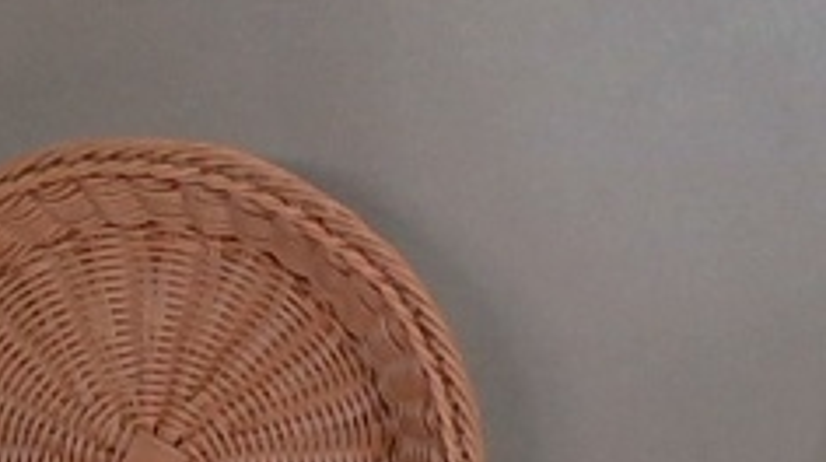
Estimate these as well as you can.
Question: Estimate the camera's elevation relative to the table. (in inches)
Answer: 24.4

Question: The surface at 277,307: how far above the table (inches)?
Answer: 0.7

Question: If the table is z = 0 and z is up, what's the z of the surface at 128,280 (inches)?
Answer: 0.6

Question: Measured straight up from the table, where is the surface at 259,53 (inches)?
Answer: 0.0

